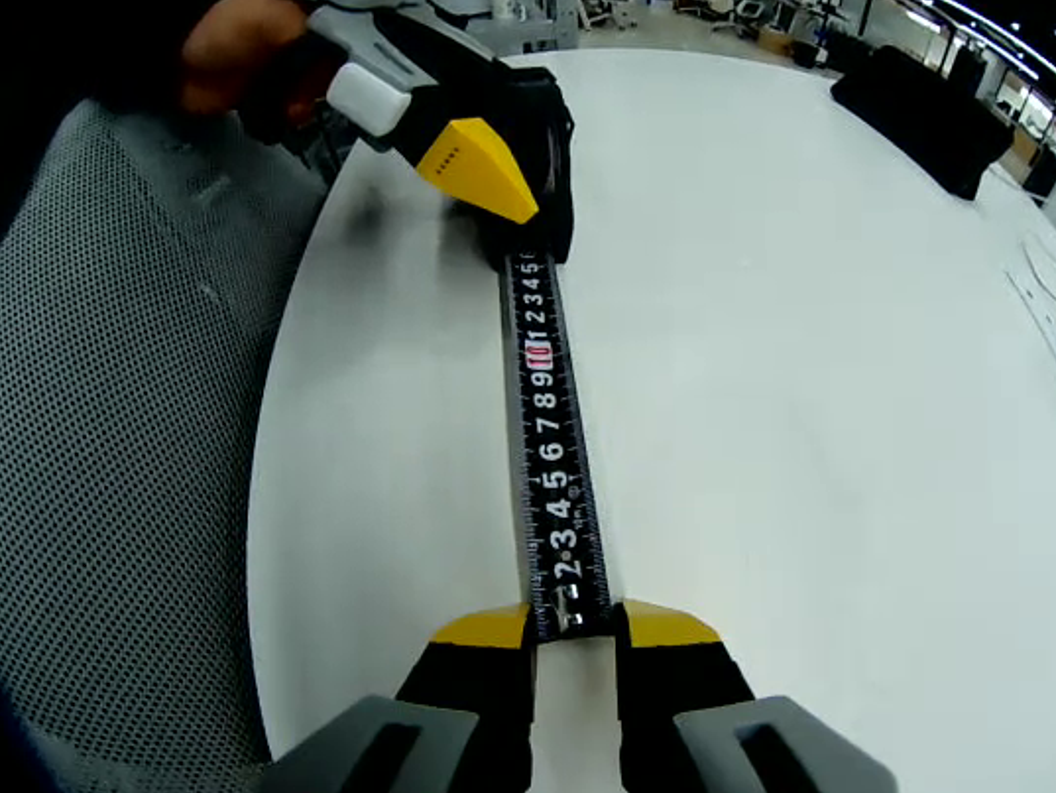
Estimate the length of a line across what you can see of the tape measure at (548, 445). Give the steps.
Real size: about 2.2 cm
Edges: (517, 450), (583, 440)
Apparent size = sqrt((583 - 517)^2 + (450 - 440)^2) = 67 px
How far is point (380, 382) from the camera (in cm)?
16.6
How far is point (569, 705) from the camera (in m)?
0.11
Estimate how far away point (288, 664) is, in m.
0.11
